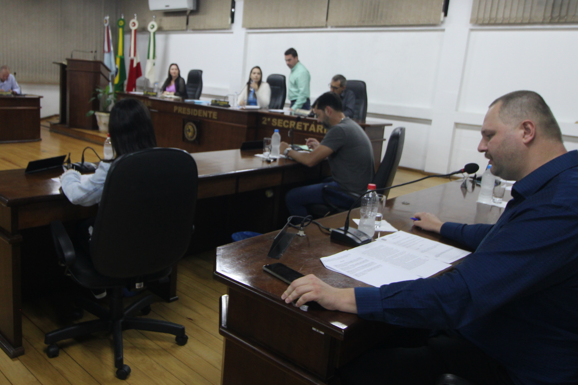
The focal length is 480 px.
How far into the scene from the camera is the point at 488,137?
57.4 inches

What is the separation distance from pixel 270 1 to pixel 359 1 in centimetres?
179

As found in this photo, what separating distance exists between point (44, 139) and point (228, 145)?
153 inches

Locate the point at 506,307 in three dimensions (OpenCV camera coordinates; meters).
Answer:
(0.54, 0.29, 1.31)

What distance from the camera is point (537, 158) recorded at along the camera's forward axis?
1382 millimetres

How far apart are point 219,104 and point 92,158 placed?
6.20ft

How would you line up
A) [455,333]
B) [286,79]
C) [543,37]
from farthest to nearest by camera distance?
[286,79] → [543,37] → [455,333]

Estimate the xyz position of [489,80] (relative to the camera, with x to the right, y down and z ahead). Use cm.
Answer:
(261, -149, 683)

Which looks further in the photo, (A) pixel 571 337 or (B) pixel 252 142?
(B) pixel 252 142

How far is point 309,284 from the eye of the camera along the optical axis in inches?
50.2

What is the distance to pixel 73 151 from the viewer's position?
23.1 feet

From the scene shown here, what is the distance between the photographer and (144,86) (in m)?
10.2

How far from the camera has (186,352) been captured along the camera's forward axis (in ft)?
7.75

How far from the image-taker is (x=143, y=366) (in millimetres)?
2203

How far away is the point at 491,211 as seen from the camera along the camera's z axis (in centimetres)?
260

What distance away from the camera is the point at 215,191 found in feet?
9.40

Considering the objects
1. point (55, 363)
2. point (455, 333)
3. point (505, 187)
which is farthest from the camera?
point (505, 187)

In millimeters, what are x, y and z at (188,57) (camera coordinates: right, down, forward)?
(-2196, -2955, 10306)

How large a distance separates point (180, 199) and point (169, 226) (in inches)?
5.0

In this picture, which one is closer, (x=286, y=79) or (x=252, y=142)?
(x=252, y=142)

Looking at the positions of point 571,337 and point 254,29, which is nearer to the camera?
point 571,337

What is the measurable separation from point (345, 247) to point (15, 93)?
7.53 m

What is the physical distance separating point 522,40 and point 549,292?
20.3 feet
